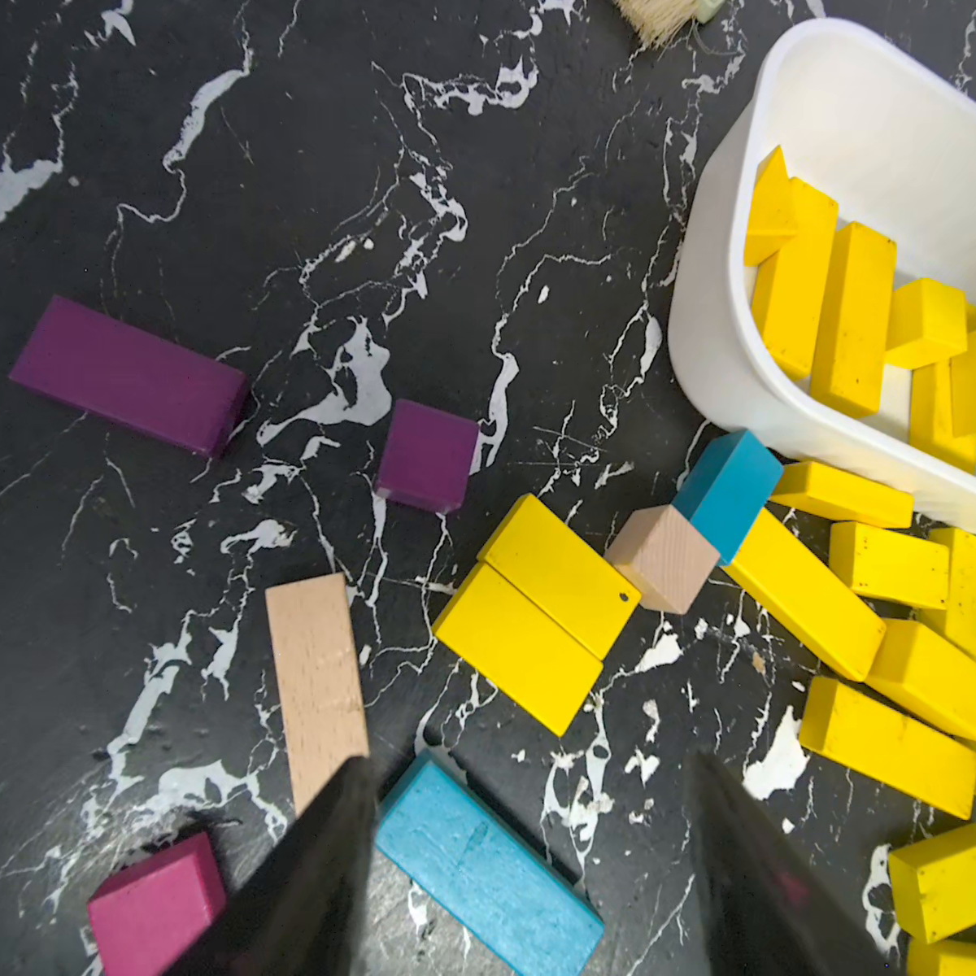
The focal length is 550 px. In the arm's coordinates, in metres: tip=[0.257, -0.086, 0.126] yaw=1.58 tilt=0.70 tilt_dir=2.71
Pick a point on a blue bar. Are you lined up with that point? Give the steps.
Blue bar: pixel (490, 864)
Going straight down, the gripper lands at: (431, 670)
Offset right in the image ≈ 0.019 m
Offset up in the image ≈ -0.059 m
Image right, in the arm's axes = (cos(yaw), sin(yaw)) = (cos(1.58), sin(1.58)) = (-0.009, 1.000)
Image up, in the arm's axes = (-sin(yaw), cos(yaw)) = (-1.000, -0.009)
Move = offset right × image right + offset up × image up = 0.019 × (-0.009, 1.000) + (-0.059) × (-1.000, -0.009) = (0.059, 0.020) m
New position = tip + move = (0.257, -0.086) + (0.059, 0.020) = (0.316, -0.066) m
Length of the move = √(0.059² + 0.020²) = 0.062 m
Lined up (within 0.02 m)? 0.062 ≥ 0.02, so no
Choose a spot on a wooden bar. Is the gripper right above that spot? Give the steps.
Wooden bar: pixel (315, 686)
Going straight down, the gripper lands at: (431, 670)
Offset right in the image ≈ -0.039 m
Offset up in the image ≈ -0.001 m
Image right, in the arm's axes = (cos(yaw), sin(yaw)) = (cos(1.58), sin(1.58)) = (-0.009, 1.000)
Image up, in the arm's axes = (-sin(yaw), cos(yaw)) = (-1.000, -0.009)
Move = offset right × image right + offset up × image up = -0.039 × (-0.009, 1.000) + (-0.001) × (-1.000, -0.009) = (0.001, -0.039) m
New position = tip + move = (0.257, -0.086) + (0.001, -0.039) = (0.258, -0.125) m
Length of the move = √(0.001² + (-0.039)²) = 0.039 m
Lined up (within 0.02 m)? 0.039 ≥ 0.02, so no
